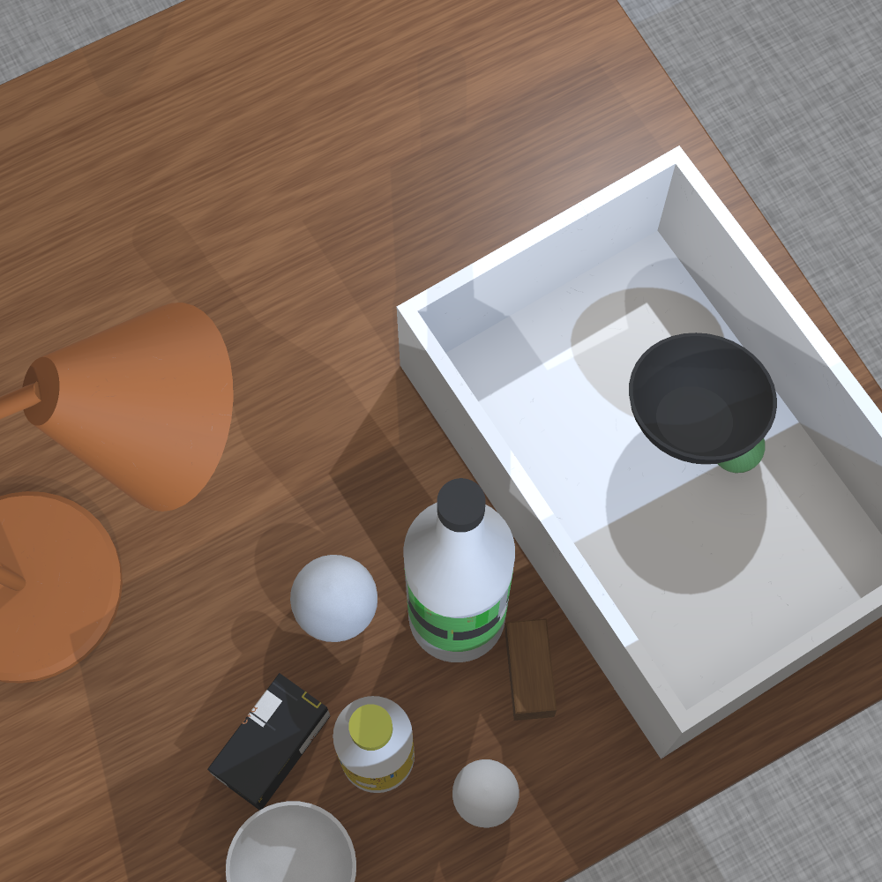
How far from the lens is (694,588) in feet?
4.33

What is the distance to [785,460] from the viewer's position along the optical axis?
135.6 cm

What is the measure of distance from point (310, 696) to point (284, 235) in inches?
15.90

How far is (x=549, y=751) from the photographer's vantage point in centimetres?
128.3

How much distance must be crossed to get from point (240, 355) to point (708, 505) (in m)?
0.40

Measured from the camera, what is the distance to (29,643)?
4.238 feet

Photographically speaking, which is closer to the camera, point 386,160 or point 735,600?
point 735,600

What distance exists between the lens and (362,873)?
1253mm

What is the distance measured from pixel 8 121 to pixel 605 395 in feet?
1.87

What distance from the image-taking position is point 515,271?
1.32 metres

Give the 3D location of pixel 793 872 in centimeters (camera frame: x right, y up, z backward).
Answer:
(45.3, -55.5, -216.2)

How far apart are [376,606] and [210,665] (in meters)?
0.14

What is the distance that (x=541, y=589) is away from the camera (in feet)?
4.34

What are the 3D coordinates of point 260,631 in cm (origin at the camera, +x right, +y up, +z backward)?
(-14.1, -14.9, -131.3)

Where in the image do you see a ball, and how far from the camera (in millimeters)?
(333,598), 1254 millimeters

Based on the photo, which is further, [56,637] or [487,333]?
[487,333]

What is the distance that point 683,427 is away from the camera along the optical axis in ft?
4.33

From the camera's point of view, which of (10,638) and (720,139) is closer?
(10,638)
